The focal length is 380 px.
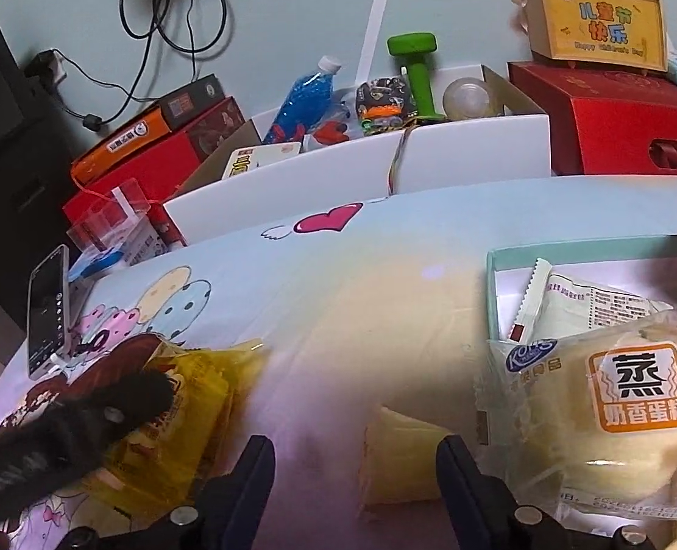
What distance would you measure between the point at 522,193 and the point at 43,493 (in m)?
0.318

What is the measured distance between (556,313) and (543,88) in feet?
1.188

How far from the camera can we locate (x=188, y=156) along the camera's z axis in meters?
0.482

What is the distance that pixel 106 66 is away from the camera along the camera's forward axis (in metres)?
0.568

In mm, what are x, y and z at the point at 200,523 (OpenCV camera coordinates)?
(-31, 52, 64)

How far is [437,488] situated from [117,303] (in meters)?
0.349

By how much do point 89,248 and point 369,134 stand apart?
0.441 metres

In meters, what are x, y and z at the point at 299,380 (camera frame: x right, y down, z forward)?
(-0.020, 0.054, 0.189)

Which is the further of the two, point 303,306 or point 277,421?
point 303,306

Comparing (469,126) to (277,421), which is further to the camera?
(469,126)

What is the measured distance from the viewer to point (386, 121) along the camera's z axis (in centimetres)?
49.6

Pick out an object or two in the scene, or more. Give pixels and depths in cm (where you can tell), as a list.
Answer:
- teal tray [588,259]: 16.5 cm
- blue bottle [305,100]: 52.9 cm
- green dumbbell [415,67]: 50.1 cm
- steamed cake packet [632,409]
- small yellow jelly cup [397,457]: 11.0 cm

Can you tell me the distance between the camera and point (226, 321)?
0.806 ft

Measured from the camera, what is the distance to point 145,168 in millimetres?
496

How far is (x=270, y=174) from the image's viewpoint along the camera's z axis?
0.356m

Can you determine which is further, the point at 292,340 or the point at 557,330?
the point at 292,340

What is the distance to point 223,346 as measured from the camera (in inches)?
8.96

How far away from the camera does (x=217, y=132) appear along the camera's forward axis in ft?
1.801
